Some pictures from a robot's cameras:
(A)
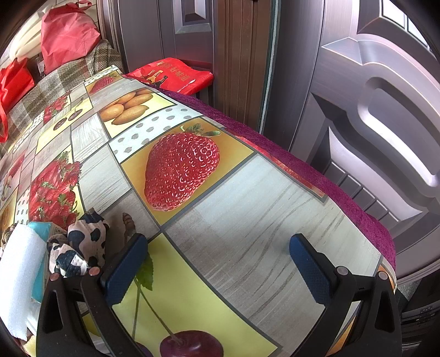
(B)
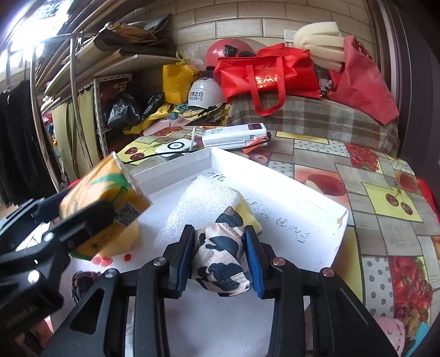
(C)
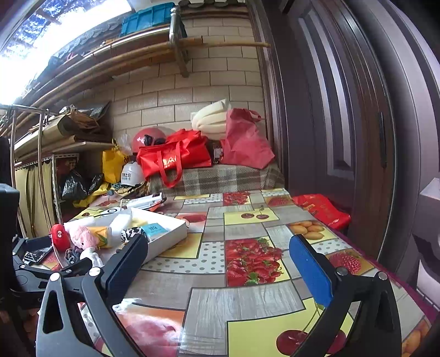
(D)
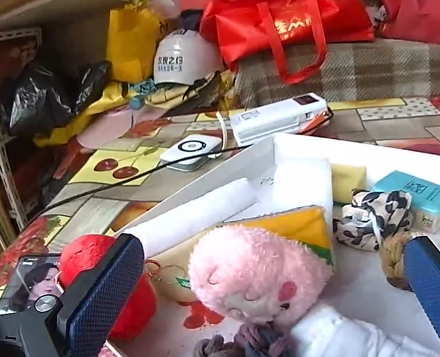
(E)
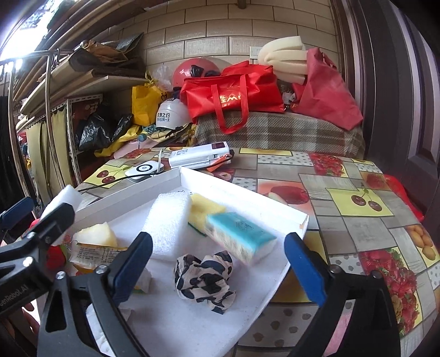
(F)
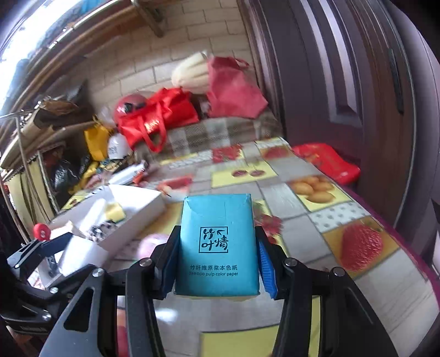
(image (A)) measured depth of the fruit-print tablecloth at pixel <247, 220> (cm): 11.6
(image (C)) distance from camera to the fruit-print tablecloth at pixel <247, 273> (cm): 25.5
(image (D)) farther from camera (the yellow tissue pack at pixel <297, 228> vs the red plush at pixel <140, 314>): yellow tissue pack
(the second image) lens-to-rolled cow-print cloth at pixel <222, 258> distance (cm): 9.0
